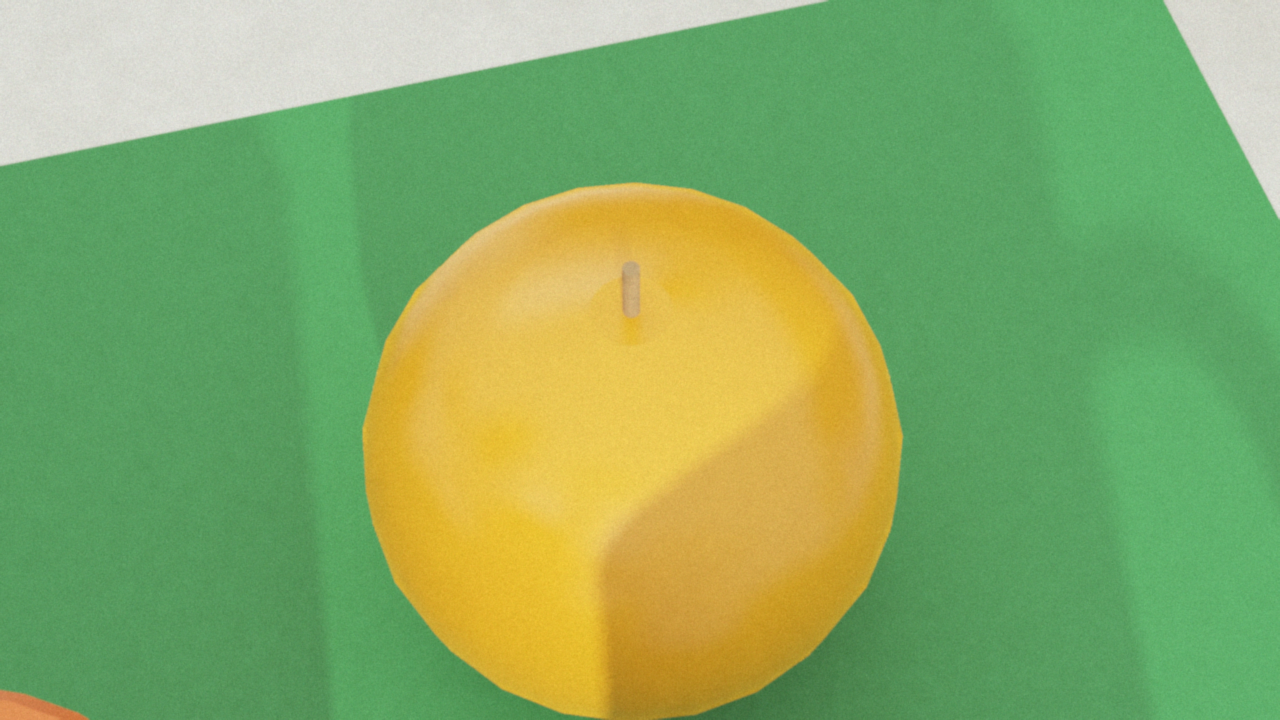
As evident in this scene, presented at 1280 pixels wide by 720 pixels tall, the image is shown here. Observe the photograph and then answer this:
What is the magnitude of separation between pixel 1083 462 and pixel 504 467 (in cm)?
12.6

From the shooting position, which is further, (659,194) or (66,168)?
(66,168)

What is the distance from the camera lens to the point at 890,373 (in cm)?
39.8

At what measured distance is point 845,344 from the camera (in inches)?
12.73

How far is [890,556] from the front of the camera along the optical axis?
377 mm

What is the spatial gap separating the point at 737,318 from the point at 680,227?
0.019 m

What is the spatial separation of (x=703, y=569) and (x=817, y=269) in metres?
0.053

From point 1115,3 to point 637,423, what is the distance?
0.190 meters

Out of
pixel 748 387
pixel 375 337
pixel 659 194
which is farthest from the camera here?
pixel 375 337

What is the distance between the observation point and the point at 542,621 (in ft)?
1.023

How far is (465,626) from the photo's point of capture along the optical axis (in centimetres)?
32.1

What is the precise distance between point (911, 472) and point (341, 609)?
101mm

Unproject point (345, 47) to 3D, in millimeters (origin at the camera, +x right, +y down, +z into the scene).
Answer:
(-216, -229, 1616)

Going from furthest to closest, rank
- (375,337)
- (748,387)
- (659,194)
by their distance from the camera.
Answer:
(375,337)
(659,194)
(748,387)

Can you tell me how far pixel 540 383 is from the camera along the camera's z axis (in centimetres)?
30.8

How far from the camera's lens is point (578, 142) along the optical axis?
0.427 meters

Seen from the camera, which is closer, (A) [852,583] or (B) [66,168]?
(A) [852,583]

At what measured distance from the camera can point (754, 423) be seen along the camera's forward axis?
0.308 m

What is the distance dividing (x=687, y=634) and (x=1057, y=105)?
0.549 feet

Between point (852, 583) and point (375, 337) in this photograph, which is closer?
point (852, 583)

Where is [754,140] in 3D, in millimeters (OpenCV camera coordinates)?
(22, -43, 427)

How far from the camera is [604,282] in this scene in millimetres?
315

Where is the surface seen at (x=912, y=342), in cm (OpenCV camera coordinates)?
(5.0, -0.3, 40.2)
